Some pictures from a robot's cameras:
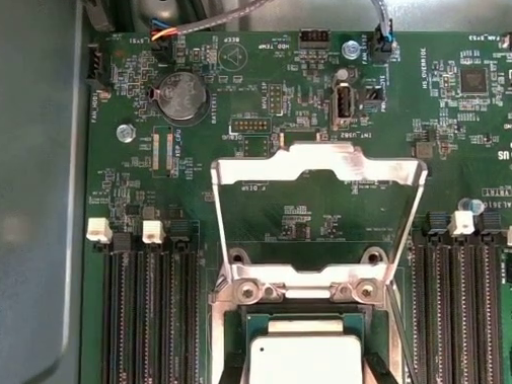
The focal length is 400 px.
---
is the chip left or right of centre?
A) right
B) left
A
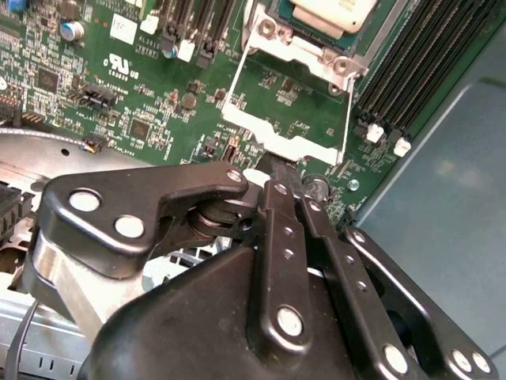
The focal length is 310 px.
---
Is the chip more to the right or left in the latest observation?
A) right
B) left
B
